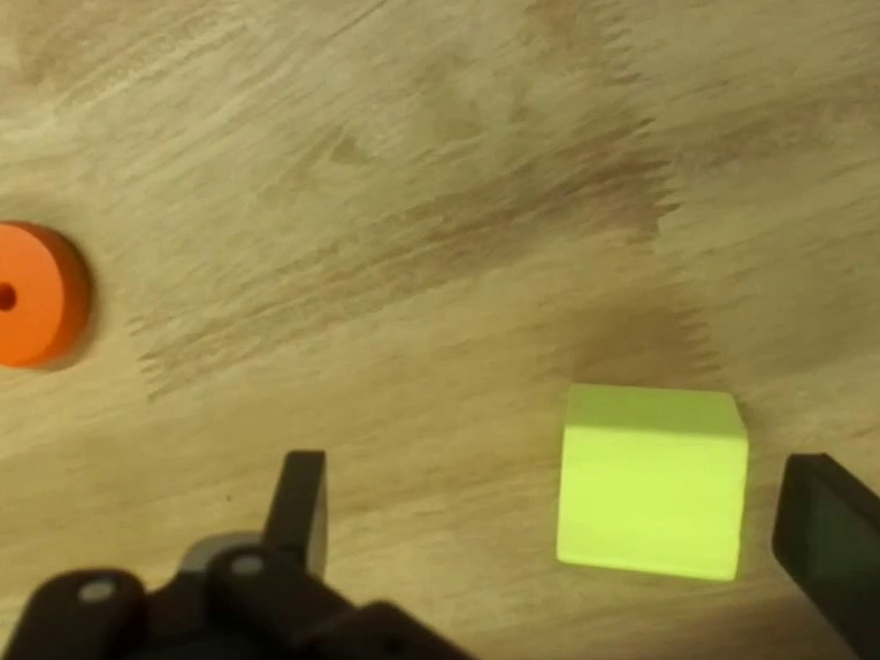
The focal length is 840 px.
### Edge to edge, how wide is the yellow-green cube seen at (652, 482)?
34 mm wide.

